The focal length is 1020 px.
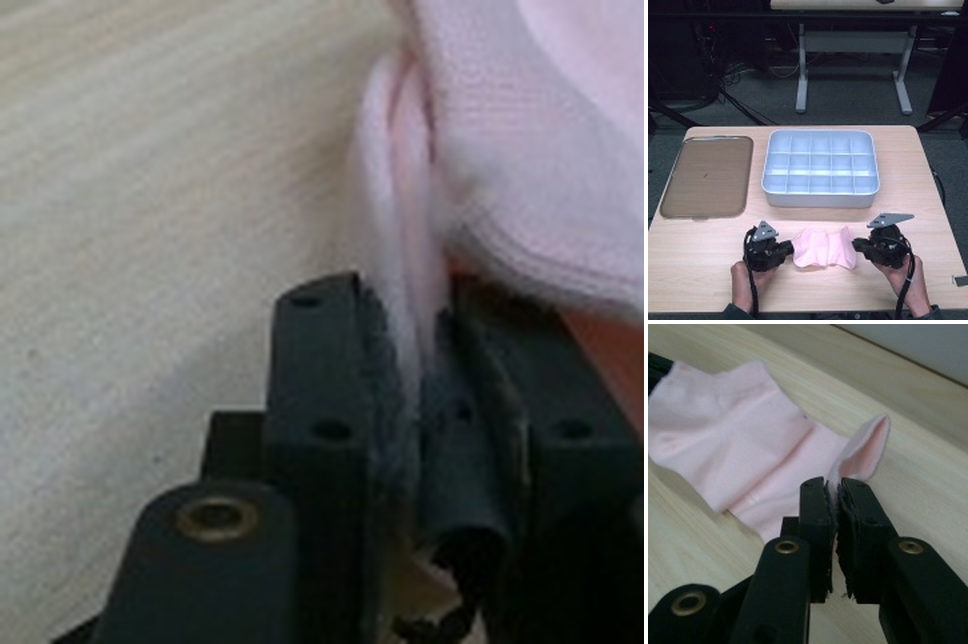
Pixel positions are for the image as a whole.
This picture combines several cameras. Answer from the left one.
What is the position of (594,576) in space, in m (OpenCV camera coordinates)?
(0.019, 0.018, 0.071)

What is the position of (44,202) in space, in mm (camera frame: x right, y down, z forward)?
(-34, -14, 122)

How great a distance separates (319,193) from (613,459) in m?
0.070

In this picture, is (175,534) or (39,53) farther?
(39,53)

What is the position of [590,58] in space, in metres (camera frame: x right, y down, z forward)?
(0.032, -0.032, 0.122)

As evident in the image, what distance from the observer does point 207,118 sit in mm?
134

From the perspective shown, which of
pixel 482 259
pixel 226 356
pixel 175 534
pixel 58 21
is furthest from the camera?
pixel 58 21

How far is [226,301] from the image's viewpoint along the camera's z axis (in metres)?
0.121

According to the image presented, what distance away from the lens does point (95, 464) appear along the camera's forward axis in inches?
4.20

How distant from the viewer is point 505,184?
9.4cm

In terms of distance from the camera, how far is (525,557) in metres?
0.071

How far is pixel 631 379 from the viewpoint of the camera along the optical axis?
9.2 centimetres

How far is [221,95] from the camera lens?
5.39 inches

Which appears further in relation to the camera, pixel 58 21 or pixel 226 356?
pixel 58 21

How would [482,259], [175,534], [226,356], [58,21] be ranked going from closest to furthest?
[175,534], [482,259], [226,356], [58,21]

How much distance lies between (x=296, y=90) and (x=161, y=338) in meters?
0.044

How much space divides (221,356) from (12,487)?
2.7 cm

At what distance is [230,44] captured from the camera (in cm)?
14.2

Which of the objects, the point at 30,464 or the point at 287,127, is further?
the point at 287,127

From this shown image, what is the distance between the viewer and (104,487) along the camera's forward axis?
10.6 cm
